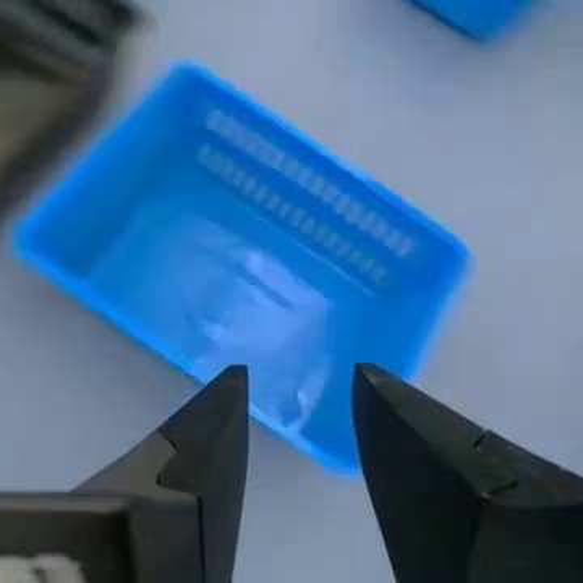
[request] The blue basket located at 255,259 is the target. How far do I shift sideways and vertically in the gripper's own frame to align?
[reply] left 0.8 cm, down 2.2 cm
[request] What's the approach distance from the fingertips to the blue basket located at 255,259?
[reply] 16.2 cm
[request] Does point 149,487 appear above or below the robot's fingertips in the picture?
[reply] below
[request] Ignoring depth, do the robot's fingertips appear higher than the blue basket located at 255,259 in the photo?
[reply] no
